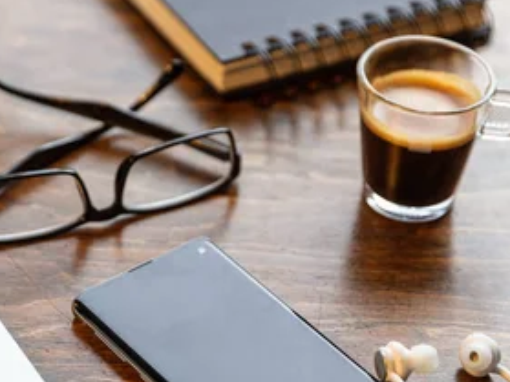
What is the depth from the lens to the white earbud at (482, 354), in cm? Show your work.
Edges: (479, 332), (479, 377)
Real size parallel to the image plane ≈ 2.6 cm
Size in the image = 377 - 332 = 45 px
Focal length ≈ 1390 px
Depth = focal length · real size / size in the image = 1390 · 2.6 / 45 = 80.3 cm
